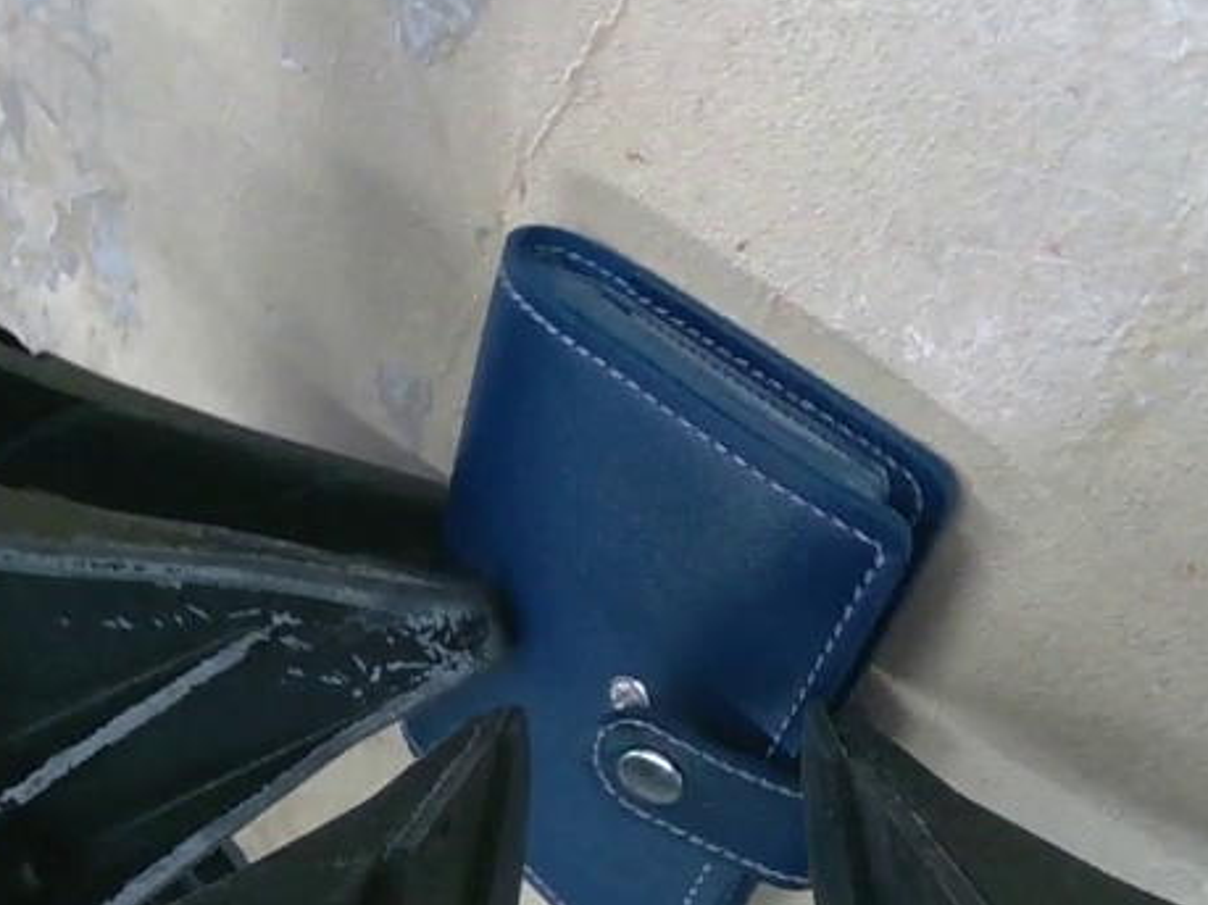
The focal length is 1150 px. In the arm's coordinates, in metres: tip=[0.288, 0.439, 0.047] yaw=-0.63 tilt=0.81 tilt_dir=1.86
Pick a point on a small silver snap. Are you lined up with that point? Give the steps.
Small silver snap: pixel (648, 772)
Spot straight below the gripper: (738, 710)
Error right in the image: about -0.011 m
Error up in the image: about -0.010 m
Image right, in the arm's axes = (cos(yaw), sin(yaw)) = (cos(-0.63), sin(-0.63)) = (0.808, -0.589)
Image up, in the arm's axes = (-sin(yaw), cos(yaw)) = (0.589, 0.808)
Move = error right * image right + error up * image up = -0.011 * (0.808, -0.589) + (-0.010) * (0.589, 0.808) = (-0.015, -0.002) m
New position = tip + move = (0.288, 0.439) + (-0.015, -0.002) = (0.273, 0.437) m
Distance to move = sqrt((-0.015)^2 + (-0.002)^2) = 0.015 m
Lined up (within 0.02 m)? 0.015 < 0.02, so yes
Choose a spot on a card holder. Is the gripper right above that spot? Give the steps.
Card holder: pixel (696, 509)
Spot straight below the gripper: (738, 710)
Error right in the image: about -0.007 m
Error up in the image: about 0.028 m
Image right, in the arm's axes = (cos(yaw), sin(yaw)) = (cos(-0.63), sin(-0.63)) = (0.808, -0.589)
Image up, in the arm's axes = (-sin(yaw), cos(yaw)) = (0.589, 0.808)
Move = error right * image right + error up * image up = -0.007 * (0.808, -0.589) + 0.028 * (0.589, 0.808) = (0.011, 0.027) m
New position = tip + move = (0.288, 0.439) + (0.011, 0.027) = (0.299, 0.466) m
Distance to move = sqrt(0.011^2 + 0.027^2) = 0.029 m
Lined up (within 0.02 m)? 0.029 >= 0.02, so no
